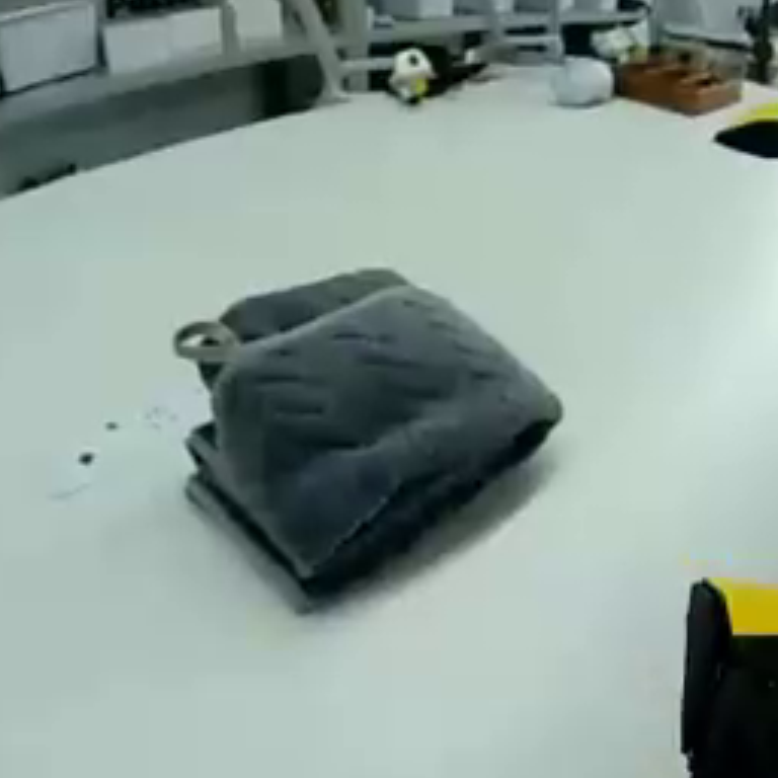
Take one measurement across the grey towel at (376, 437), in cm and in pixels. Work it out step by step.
Actual span ≈ 14.6 cm
Edges: (267, 295), (438, 517)
Span in pixels = sqrt((438 - 267)^2 + (517 - 295)^2) = 280 px
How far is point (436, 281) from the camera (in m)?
0.564
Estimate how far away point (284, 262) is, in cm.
61.1
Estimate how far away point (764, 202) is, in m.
0.697
